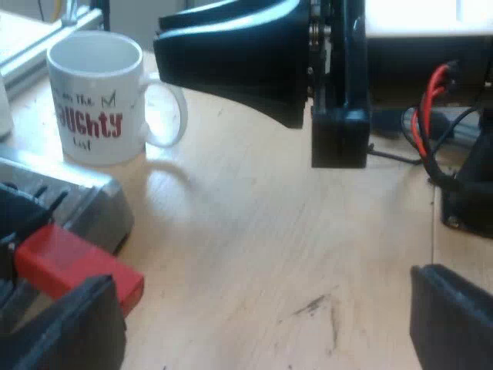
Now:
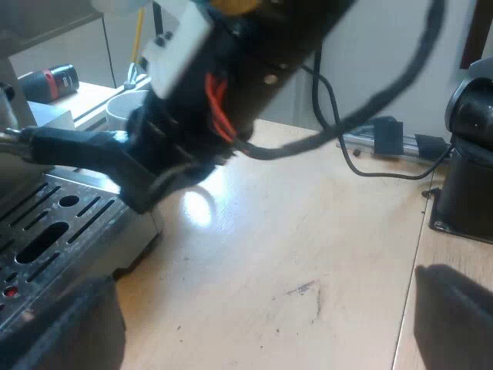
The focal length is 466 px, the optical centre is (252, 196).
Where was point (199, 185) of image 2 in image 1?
[170, 162]
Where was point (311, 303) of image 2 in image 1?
[325, 326]
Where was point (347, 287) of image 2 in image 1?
[364, 303]
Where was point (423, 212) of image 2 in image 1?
[432, 203]
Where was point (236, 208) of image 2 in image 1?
[219, 195]
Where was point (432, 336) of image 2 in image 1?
on the gripper
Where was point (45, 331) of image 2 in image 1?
on the gripper
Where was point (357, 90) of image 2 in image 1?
hidden
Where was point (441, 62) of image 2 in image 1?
hidden
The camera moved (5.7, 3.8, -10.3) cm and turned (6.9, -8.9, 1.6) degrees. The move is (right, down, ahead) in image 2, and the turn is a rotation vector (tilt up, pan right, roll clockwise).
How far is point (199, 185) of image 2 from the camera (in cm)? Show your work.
Match in image 1: (170, 162)
Lens distortion: small
Without the rotation = (170, 162) rotated by (-6.9, 8.9, -1.6) degrees = (243, 220)
Shift in x = 243 - 199 = 44 px
Pixels from centre = 243 - 252 = -9 px
Depth = (focal length * move right - pixels from centre * move ahead) / shift = (466 * 5.7 - (-9) * (-10.3)) / 44 = (2656.2 - 92.7) / 44 = 2563.5 / 44 = 58.3 cm
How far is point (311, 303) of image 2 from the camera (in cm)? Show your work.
Match in image 1: (325, 326)
Lens distortion: small
Without the rotation = (325, 326) rotated by (-6.9, 8.9, -1.6) degrees = (411, 392)
Shift in x = 411 - 311 = 100 px
Pixels from centre = 411 - 252 = 159 px
Depth = (focal length * move right - pixels from centre * move ahead) / shift = (466 * 5.7 - 159 * (-10.3)) / 100 = (2656.2 - (-1637.7)) / 100 = 4293.9 / 100 = 42.9 cm
